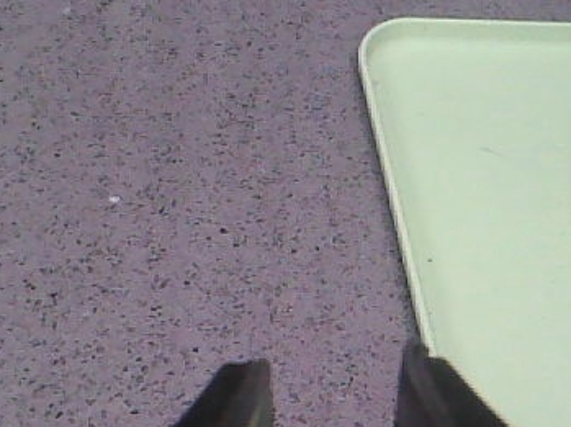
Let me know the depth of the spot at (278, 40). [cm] ~42.5 centimetres
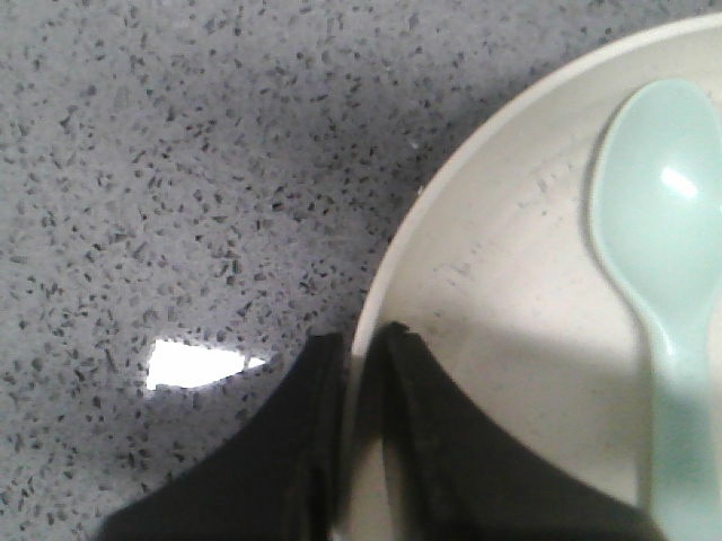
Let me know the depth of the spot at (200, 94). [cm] ~14.0 centimetres
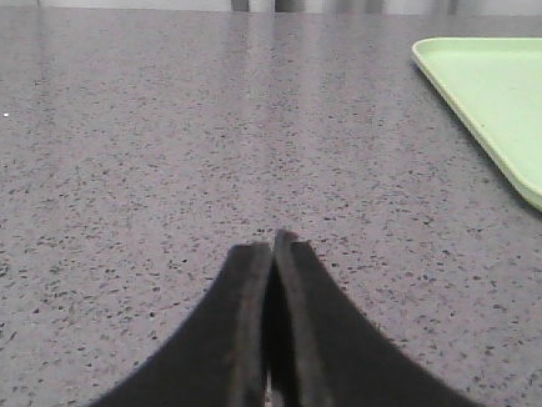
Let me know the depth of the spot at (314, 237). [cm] ~26.6 centimetres
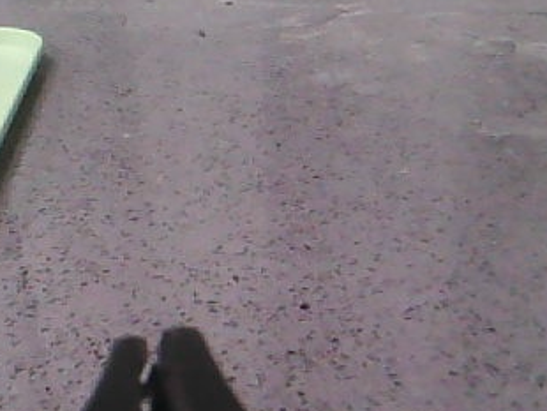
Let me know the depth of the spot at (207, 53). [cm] ~51.1 centimetres
